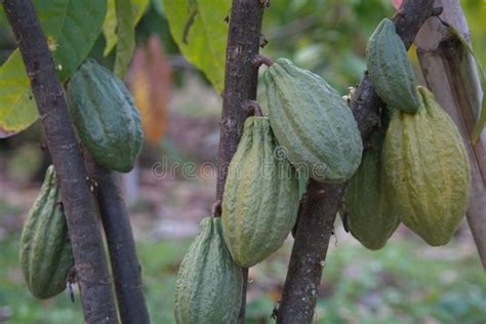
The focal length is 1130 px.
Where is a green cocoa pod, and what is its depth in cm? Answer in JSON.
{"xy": [428, 171], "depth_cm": 105.6}
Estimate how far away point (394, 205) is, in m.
1.094
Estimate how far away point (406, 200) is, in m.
1.061
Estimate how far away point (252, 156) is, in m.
1.025
